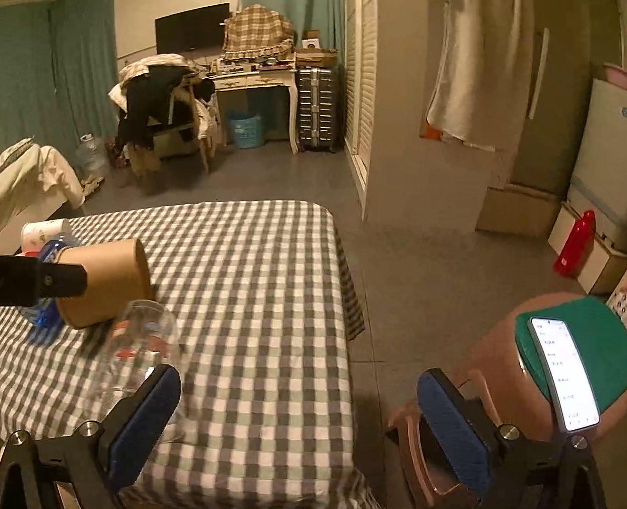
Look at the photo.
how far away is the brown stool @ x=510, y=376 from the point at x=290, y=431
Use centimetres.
27.8 centimetres
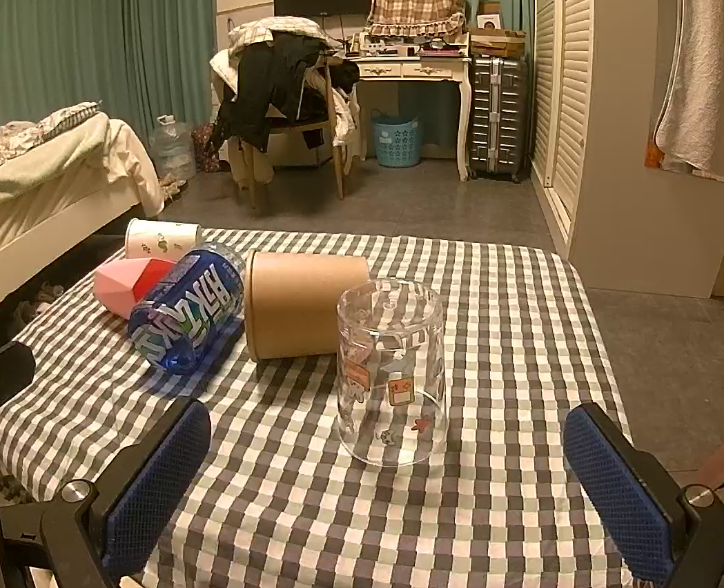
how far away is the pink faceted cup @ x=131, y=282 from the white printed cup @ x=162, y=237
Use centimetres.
10.3 centimetres
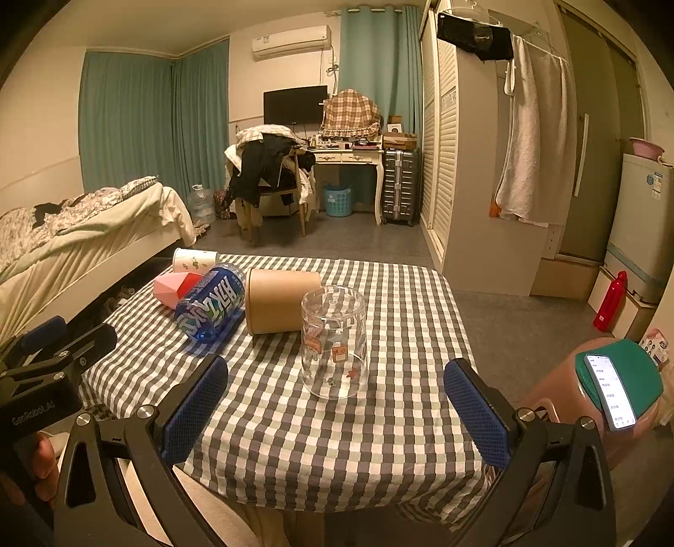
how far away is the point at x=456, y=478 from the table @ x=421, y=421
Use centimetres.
6.9 centimetres
